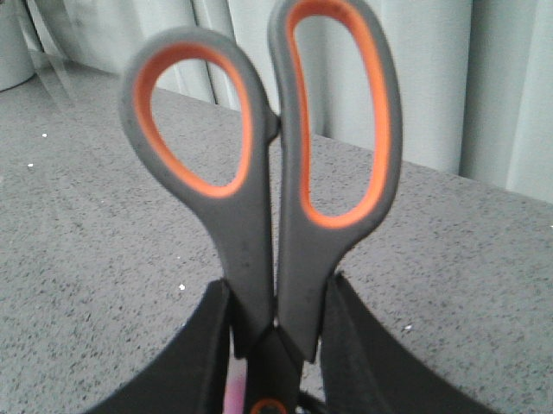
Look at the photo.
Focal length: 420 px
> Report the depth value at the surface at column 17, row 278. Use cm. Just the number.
34.0
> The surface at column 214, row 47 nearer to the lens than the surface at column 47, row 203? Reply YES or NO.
YES
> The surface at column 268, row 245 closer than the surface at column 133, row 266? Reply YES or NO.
YES
